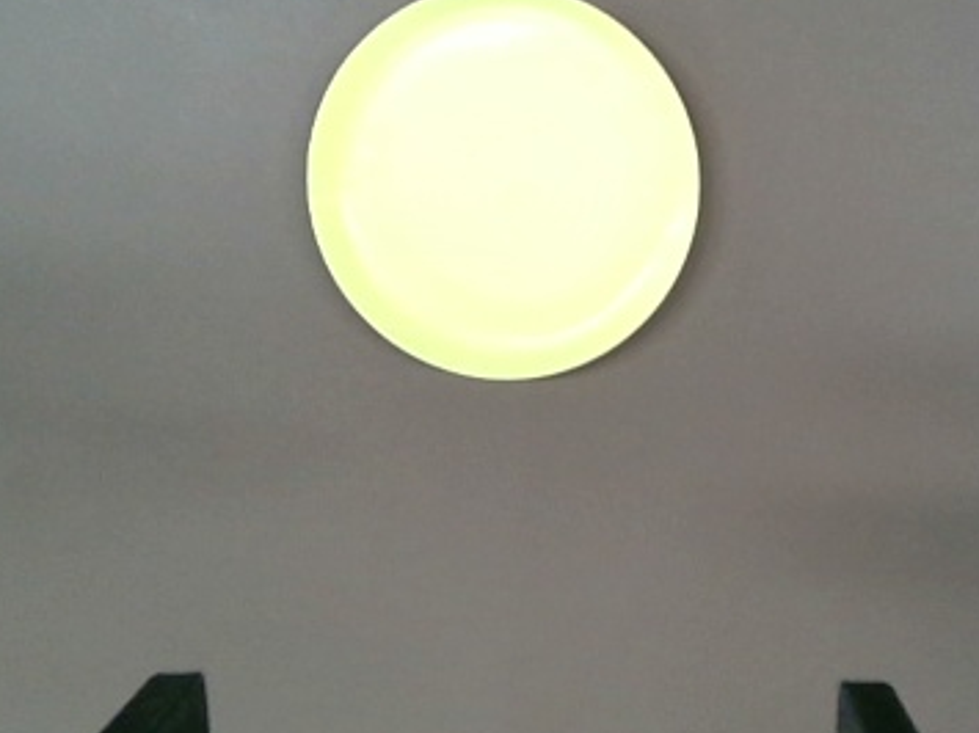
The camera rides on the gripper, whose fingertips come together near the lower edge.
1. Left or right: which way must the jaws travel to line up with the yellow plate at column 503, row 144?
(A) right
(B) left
B
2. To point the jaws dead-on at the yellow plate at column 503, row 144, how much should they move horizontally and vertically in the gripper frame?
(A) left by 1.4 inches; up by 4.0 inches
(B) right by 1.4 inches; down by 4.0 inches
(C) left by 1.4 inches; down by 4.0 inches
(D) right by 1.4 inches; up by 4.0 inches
A
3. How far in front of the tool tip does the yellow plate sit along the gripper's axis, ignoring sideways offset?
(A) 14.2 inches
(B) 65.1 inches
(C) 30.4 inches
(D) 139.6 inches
A
